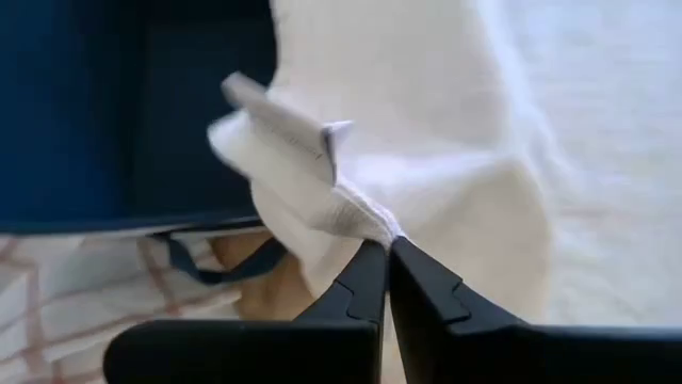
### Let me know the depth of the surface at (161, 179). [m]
0.290

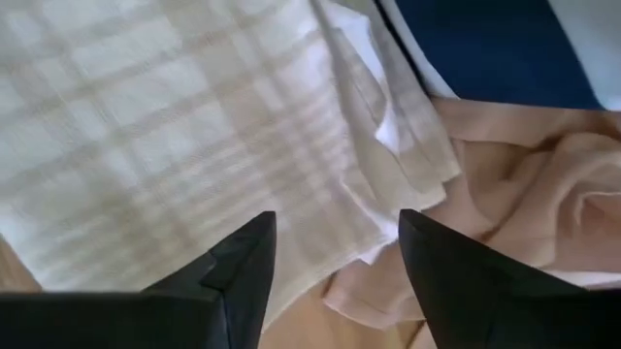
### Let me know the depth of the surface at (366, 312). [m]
0.185

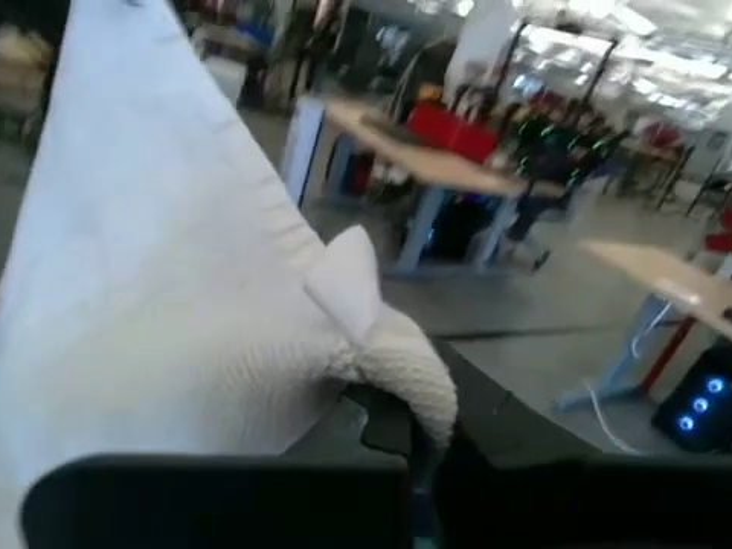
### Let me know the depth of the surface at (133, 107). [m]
0.125

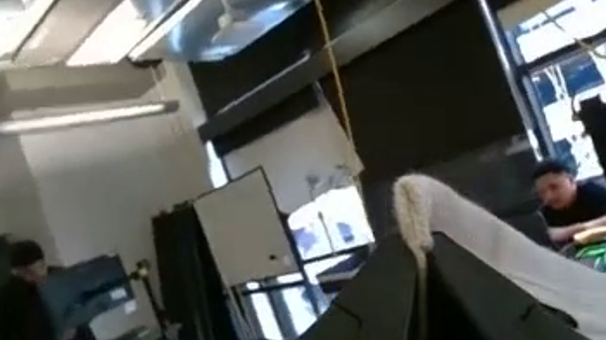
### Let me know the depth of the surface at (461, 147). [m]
3.069

